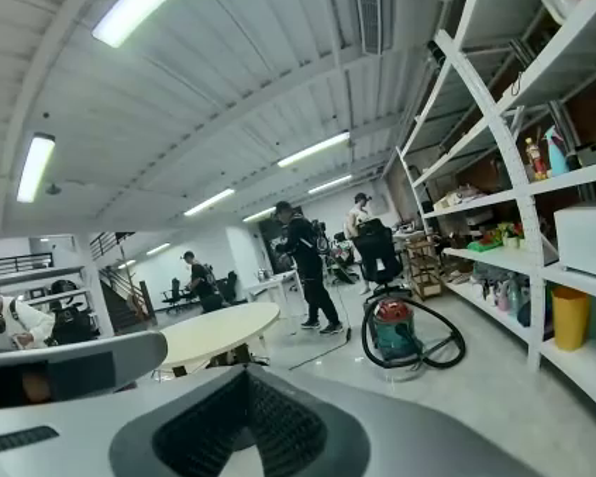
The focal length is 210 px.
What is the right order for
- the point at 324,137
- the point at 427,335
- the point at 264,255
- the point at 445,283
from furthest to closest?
1. the point at 264,255
2. the point at 324,137
3. the point at 445,283
4. the point at 427,335

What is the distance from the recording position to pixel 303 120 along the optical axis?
122.76 inches

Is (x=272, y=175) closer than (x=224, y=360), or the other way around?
(x=224, y=360)

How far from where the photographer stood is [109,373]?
64 mm

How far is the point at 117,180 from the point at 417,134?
395.8 cm

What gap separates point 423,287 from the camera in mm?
2565

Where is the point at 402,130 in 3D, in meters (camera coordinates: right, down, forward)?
(1.975, -1.996, 3.771)

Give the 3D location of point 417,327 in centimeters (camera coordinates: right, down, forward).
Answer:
(120.4, 82.4, 193.7)

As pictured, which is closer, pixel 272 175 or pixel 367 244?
pixel 367 244

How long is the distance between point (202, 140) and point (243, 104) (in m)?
0.65

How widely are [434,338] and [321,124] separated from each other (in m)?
3.29

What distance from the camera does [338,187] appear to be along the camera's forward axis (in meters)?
5.41

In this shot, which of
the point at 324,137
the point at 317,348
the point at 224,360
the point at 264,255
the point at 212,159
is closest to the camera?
the point at 224,360

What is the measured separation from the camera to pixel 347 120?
138.28 inches

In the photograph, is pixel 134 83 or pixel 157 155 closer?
pixel 134 83

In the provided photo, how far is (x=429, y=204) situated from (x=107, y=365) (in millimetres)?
3481

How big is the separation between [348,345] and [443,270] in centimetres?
159.8

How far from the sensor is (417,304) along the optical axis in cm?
178.5

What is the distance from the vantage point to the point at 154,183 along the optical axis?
2.98 meters

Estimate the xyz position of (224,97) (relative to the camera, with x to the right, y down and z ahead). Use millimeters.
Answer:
(-734, -1596, 2086)

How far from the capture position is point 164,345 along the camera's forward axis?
95 millimetres

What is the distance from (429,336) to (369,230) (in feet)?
4.79

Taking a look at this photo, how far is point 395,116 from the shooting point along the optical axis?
368.3 centimetres
